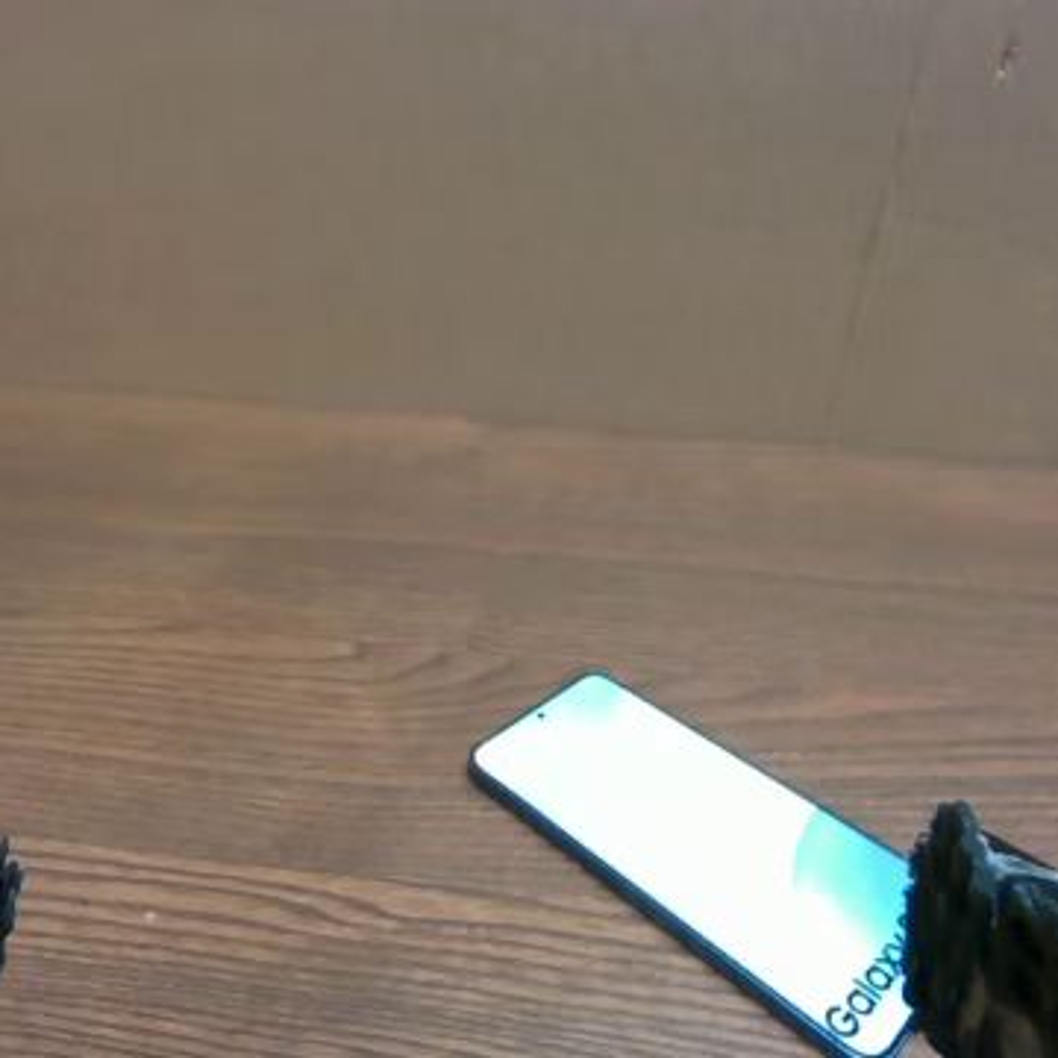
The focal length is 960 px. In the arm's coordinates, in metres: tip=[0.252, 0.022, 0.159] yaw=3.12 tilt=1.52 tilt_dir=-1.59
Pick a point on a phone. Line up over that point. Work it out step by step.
Phone: pixel (756, 877)
Going straight down, the gripper lands: below the image
Error right in the image ≈ 0.100 m
Error up in the image ≈ 0.142 m
Image right, in the arm's axes = (cos(yaw), sin(yaw)) = (cos(3.12), sin(3.12)) = (-1.000, 0.022)
Image up, in the arm's axes = (-sin(yaw), cos(yaw)) = (-0.022, -1.000)
Move = error right · image right + error up · image up = 0.100 · (-1.000, 0.022) + 0.142 · (-0.022, -1.000) = (-0.103, -0.140) m
Target = tip + move = (0.252, 0.022) + (-0.103, -0.140) = (0.149, -0.118) m
Length of the move = √((-0.103)² + (-0.140)²) = 0.174 m
Lined up to begin with (within 0.02 m)? 0.174 ≥ 0.02, so no
